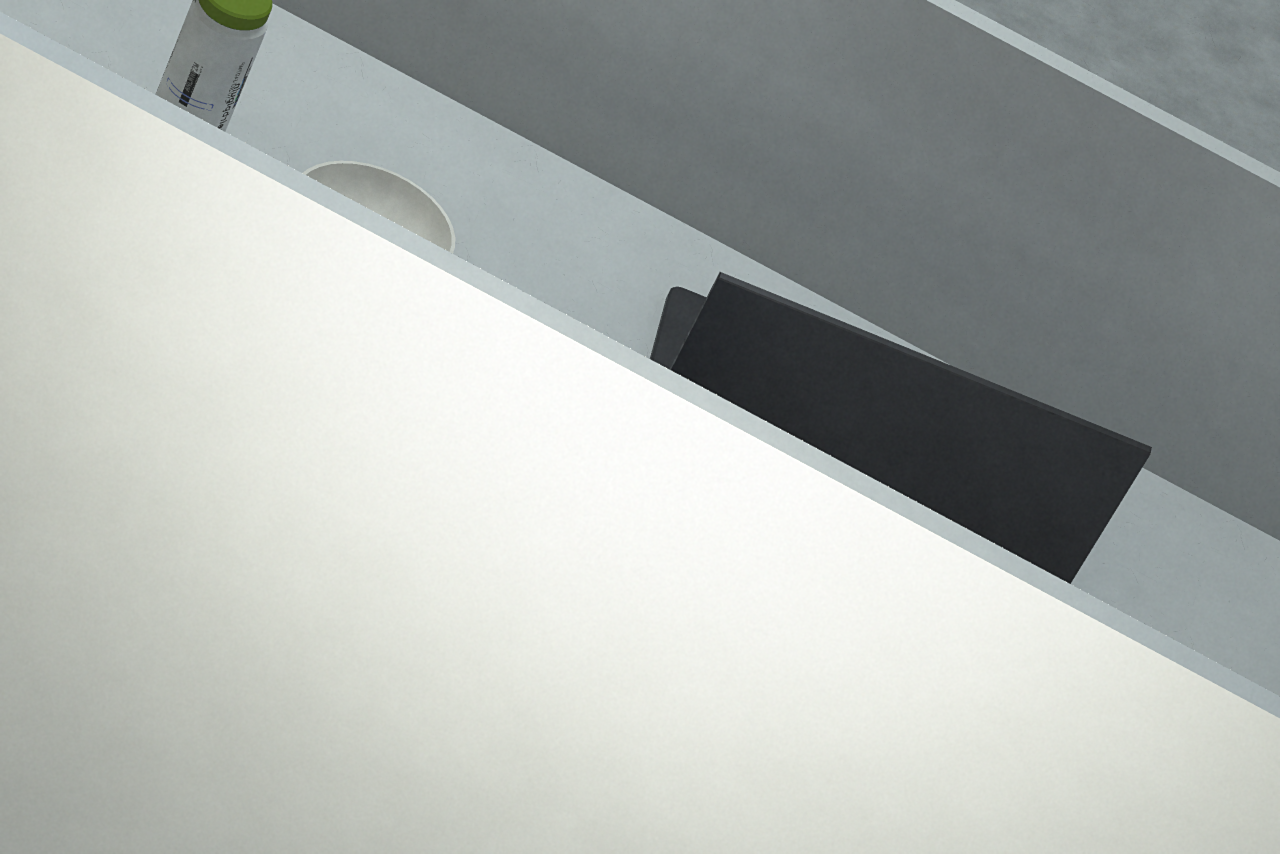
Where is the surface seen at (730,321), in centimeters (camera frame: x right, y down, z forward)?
(6.7, -7.8, 409.2)

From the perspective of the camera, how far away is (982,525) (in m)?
4.183

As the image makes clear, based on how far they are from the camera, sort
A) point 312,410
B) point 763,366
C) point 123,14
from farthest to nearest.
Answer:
point 123,14 > point 763,366 > point 312,410

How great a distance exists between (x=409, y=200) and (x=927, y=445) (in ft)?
1.558

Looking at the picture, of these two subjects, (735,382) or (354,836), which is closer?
(354,836)

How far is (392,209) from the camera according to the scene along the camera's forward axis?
432.6 centimetres

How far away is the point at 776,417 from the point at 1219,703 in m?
0.811

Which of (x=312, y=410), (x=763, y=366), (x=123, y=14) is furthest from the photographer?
(x=123, y=14)

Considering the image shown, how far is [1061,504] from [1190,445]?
0.443 metres

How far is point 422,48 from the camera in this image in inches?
181.53

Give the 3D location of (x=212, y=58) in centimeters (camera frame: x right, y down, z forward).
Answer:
(-32.8, -28.2, 425.4)

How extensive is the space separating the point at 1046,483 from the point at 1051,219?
0.417 m

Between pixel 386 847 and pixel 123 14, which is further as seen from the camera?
pixel 123 14

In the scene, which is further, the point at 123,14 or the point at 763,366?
the point at 123,14

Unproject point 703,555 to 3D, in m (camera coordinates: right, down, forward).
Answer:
(0.040, 0.080, 3.469)

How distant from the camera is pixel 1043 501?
4153mm

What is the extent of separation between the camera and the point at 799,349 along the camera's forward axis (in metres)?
4.098

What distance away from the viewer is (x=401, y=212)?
432.5 cm

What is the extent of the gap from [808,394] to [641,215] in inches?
15.45

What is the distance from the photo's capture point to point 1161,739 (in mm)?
3428

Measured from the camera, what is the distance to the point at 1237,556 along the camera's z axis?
4.420 meters

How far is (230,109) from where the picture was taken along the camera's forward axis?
4301mm

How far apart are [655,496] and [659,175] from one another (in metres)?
1.171
